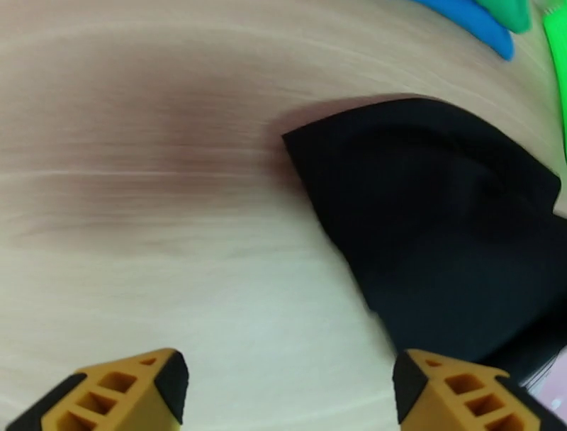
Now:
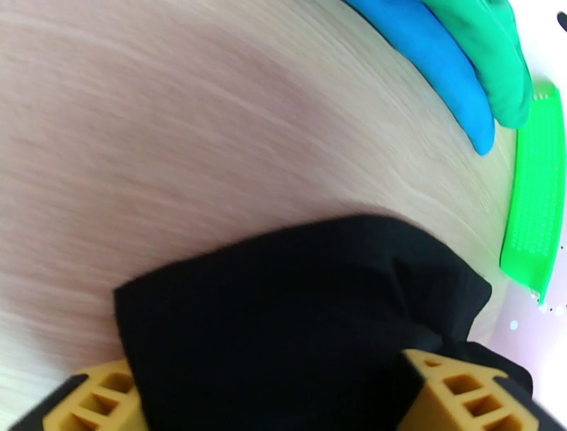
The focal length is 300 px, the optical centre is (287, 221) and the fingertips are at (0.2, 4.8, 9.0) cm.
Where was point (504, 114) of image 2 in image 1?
[509, 22]
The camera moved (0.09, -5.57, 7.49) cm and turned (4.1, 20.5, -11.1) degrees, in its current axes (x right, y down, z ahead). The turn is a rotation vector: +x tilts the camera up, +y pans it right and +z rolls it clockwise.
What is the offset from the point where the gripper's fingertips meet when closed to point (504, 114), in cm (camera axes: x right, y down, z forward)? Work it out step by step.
Same point in image 1: (509, 22)
Lens distortion: too large to triangulate
Depth: about 17.6 cm
Right of the camera: about 17.5 cm
Down from the camera: about -8.6 cm
From the fingertips = (right, down, depth) - fingertips = (17.5, -8.6, 17.6) - (0.2, 4.8, 9.0) = (17.3, -13.4, 8.6) cm
Between the fingers? no
